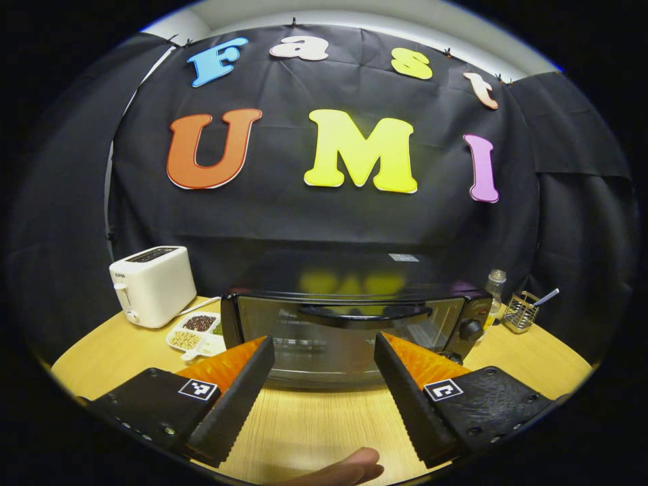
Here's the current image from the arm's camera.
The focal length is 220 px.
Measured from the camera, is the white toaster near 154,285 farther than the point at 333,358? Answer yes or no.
Yes.

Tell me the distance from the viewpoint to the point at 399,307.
19.9 cm.

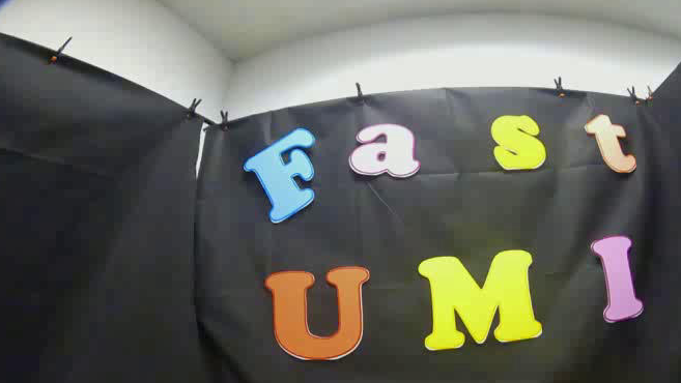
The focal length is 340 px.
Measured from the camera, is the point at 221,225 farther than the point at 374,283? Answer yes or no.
Yes.

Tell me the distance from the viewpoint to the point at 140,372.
62.9 cm.

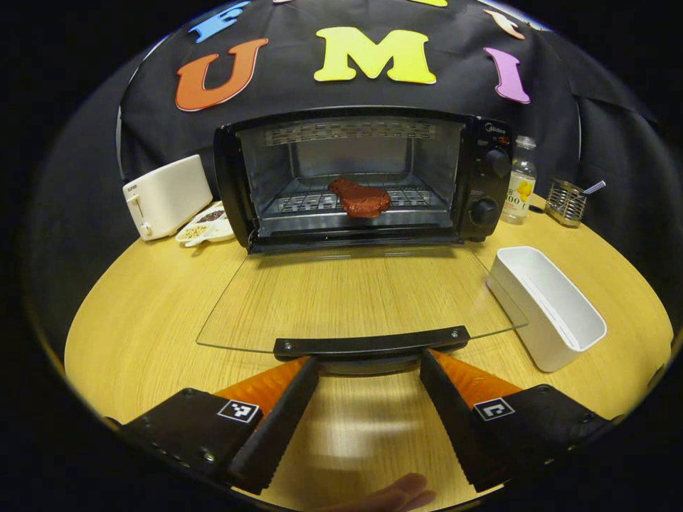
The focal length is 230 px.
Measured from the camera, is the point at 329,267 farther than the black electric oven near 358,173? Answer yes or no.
No.

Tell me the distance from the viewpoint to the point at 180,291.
25.0 cm.

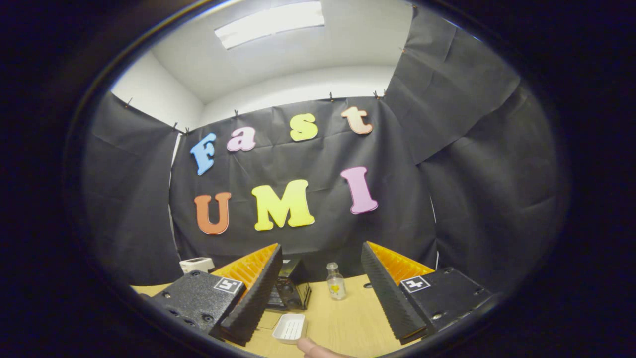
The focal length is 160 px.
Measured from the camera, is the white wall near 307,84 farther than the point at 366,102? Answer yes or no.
Yes.

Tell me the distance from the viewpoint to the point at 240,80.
152.3 cm.

